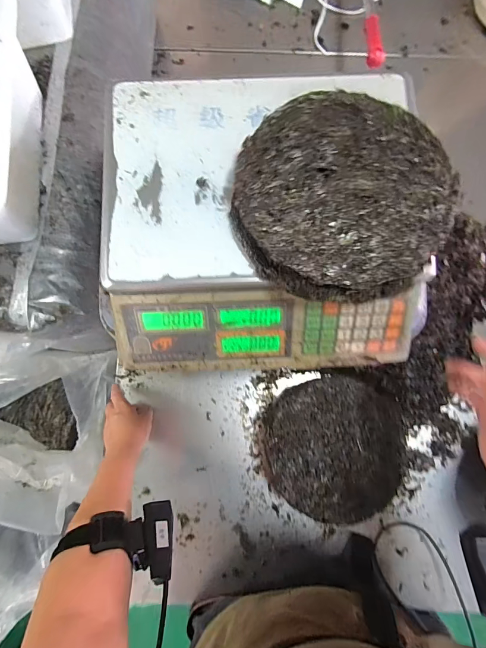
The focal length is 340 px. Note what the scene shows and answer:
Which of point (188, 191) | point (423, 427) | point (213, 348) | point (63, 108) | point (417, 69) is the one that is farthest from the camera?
point (417, 69)

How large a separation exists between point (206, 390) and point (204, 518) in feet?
0.645

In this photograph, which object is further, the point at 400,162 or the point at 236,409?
the point at 236,409

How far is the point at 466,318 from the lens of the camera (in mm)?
574

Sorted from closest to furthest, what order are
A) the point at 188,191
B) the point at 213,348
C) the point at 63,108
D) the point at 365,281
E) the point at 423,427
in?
the point at 365,281, the point at 188,191, the point at 213,348, the point at 63,108, the point at 423,427

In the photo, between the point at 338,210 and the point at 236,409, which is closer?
the point at 338,210

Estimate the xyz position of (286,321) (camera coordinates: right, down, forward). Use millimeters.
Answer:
(48, -2, 372)

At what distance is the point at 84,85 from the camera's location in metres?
0.496

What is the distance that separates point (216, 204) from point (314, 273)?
4.89 inches

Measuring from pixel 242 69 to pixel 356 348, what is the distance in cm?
64.4

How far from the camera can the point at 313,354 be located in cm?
39.2

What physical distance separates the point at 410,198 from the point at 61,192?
425 mm

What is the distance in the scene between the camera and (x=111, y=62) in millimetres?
533

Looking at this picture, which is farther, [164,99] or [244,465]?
[244,465]

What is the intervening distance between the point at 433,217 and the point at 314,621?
427 millimetres

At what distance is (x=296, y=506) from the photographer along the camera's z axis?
479mm

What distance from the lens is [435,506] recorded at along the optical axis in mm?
540

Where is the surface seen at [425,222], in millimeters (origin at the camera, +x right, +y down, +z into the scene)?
(165, -92, 310)

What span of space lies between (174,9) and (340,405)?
2.847ft

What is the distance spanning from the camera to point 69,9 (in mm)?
491

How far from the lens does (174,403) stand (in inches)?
22.19

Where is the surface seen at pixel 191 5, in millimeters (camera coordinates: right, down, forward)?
(-110, -681, 730)

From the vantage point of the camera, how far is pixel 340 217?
0.312 metres
